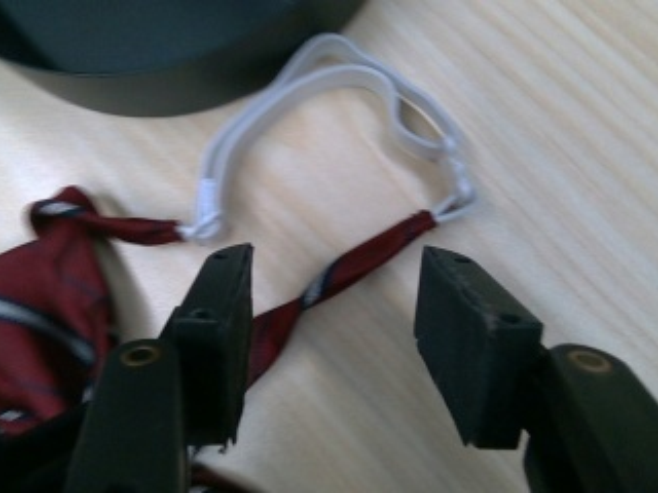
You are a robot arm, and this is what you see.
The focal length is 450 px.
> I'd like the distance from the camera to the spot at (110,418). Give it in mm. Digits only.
52
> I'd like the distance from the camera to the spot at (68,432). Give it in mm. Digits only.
59
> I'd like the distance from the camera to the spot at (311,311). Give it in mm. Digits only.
127
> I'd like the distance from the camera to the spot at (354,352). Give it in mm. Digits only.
126
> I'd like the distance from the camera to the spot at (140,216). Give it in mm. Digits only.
128
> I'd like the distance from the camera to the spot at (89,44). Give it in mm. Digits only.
130
